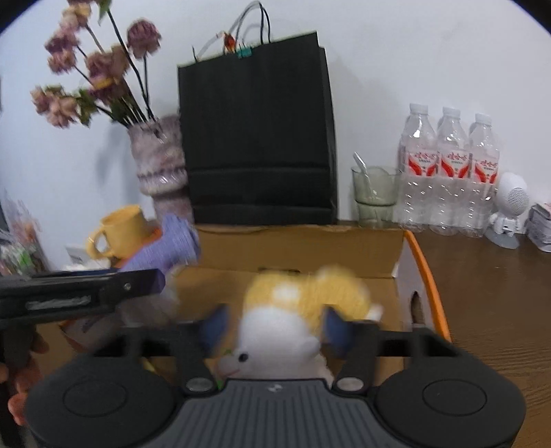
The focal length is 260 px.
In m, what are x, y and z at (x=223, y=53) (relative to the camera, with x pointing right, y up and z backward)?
(-0.086, 0.312, -0.318)

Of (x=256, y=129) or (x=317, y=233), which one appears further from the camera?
(x=256, y=129)

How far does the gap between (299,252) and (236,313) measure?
11.0 cm

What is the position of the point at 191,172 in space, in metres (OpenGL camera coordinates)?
(-0.152, 0.133, -0.426)

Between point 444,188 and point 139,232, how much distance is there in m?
0.568

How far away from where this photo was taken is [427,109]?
1.051ft

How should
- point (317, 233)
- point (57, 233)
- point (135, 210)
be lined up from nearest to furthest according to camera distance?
1. point (317, 233)
2. point (135, 210)
3. point (57, 233)

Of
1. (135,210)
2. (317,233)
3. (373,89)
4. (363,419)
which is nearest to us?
(363,419)

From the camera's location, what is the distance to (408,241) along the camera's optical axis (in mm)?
265

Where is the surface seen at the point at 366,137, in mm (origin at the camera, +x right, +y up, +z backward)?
(163, 199, -414)

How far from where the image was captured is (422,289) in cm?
20.3

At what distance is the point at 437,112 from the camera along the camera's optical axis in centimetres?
34.2

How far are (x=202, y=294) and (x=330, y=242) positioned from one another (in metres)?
0.179

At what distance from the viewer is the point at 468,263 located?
31.9 centimetres

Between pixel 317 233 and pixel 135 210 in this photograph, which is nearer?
pixel 317 233

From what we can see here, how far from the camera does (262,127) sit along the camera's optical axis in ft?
1.154

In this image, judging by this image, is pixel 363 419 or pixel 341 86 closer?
pixel 363 419

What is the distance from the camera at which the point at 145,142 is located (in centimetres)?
40.4

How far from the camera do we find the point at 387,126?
390 mm

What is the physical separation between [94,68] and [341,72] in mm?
420

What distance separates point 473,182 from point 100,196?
3.280 ft

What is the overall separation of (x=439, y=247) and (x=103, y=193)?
3.023ft

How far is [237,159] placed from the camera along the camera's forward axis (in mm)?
391
